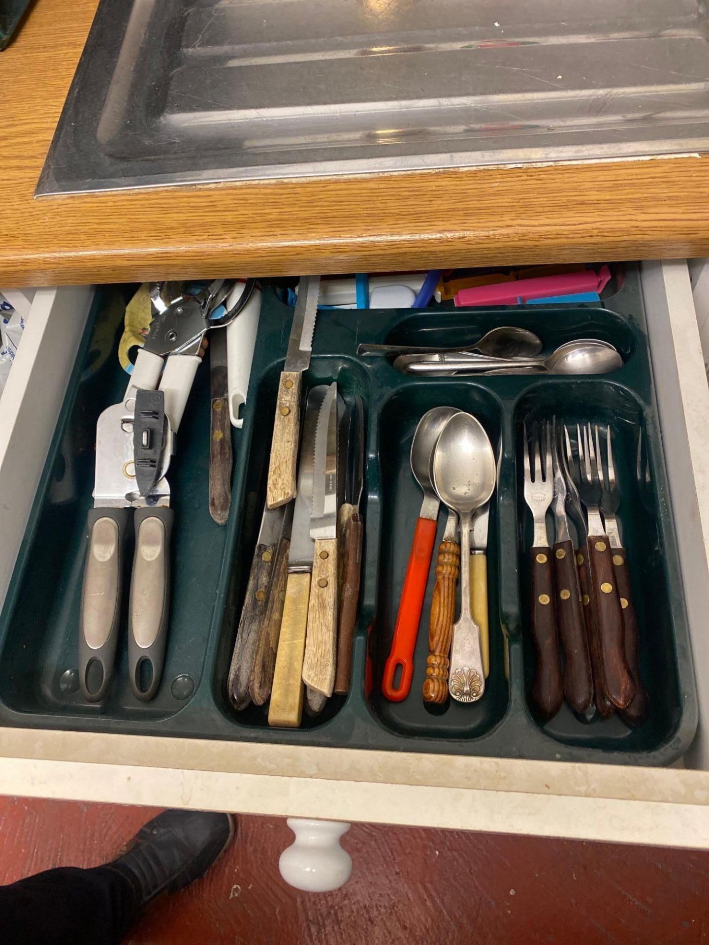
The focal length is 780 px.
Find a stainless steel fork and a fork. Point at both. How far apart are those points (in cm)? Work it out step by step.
Stainless steel fork: pixel (542, 578), depth ≈ 55.2 cm
Fork: pixel (622, 579), depth ≈ 54.6 cm
Difference in the image plane ≈ 5.4 cm
Depth difference = 55.2 − 54.6 = 0.6 cm
Total distance = √(difference in the image plane² + depth difference²) = √(5.4² + 0.6²) = 5.4 cm
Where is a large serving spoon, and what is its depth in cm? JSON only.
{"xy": [416, 557], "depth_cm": 58.4}
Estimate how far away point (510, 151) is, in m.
0.454
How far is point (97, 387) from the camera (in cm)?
64.8
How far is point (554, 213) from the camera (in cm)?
44.1
